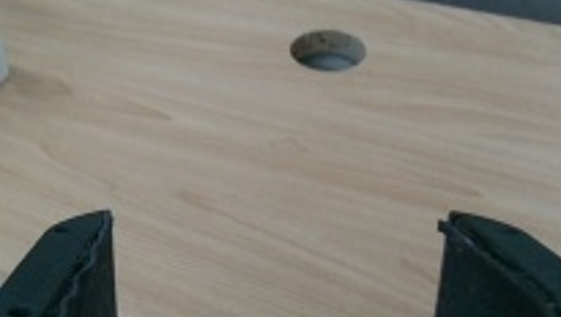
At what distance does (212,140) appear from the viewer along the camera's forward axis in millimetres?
335

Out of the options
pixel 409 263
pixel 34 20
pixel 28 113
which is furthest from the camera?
pixel 34 20

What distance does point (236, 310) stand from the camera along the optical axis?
253 mm

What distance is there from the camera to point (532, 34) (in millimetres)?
420

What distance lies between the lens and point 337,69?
38.8 centimetres

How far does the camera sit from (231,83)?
37.7cm

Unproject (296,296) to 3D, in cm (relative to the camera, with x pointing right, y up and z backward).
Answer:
(0.7, -6.1, -25.8)

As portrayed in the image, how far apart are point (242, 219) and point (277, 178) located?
0.034 meters

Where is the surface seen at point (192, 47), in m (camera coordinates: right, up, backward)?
(-0.060, 0.074, -0.407)

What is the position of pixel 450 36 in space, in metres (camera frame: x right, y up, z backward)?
(0.112, 0.080, -0.419)

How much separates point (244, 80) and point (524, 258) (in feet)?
1.005

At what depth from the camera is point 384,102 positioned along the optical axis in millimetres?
364

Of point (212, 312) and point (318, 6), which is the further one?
point (318, 6)

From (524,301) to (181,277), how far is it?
20.5cm

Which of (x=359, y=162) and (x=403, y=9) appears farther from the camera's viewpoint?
(x=403, y=9)

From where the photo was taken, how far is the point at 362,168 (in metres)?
0.321

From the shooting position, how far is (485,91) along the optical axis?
372 millimetres

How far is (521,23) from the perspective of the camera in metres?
0.430

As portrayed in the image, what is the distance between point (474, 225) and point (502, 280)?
0.046 ft

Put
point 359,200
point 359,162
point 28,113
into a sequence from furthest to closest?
point 28,113 → point 359,162 → point 359,200

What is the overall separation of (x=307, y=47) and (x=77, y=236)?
1.105 ft

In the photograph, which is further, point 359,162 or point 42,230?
point 359,162

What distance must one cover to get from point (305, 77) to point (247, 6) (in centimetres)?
9.9
